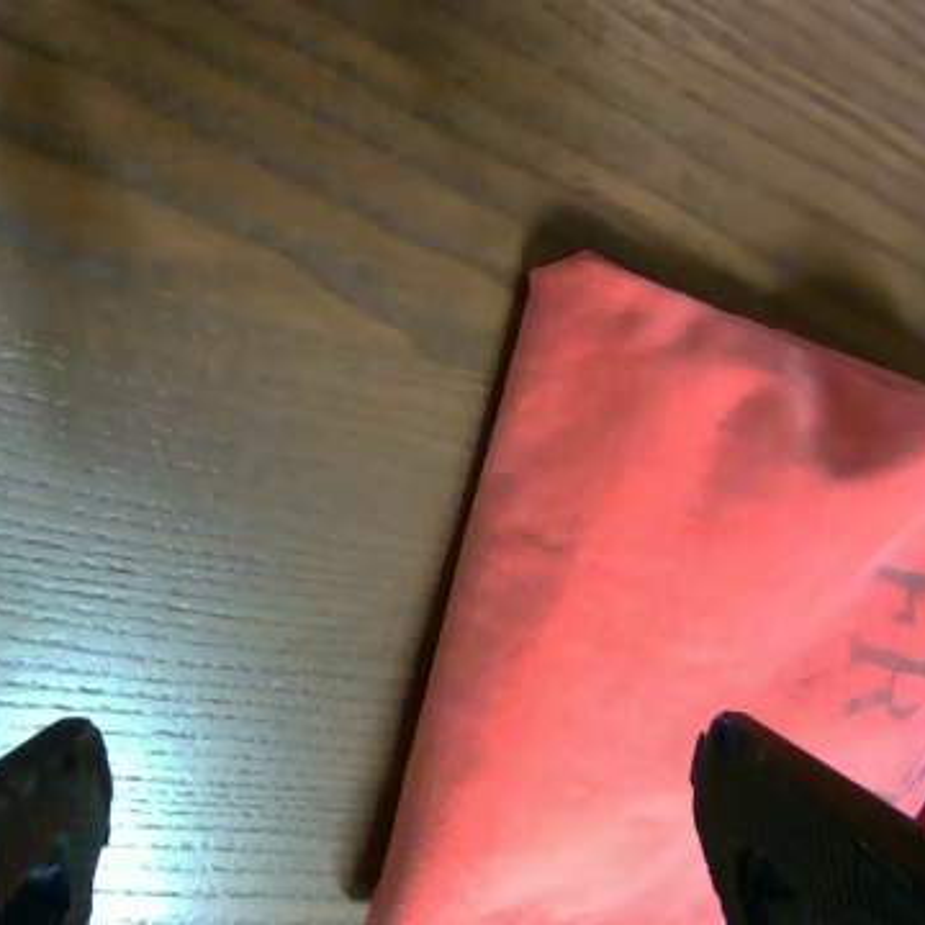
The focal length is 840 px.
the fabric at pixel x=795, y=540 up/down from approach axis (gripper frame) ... 0.03 metres down.
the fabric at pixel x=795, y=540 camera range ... 0.19 metres.
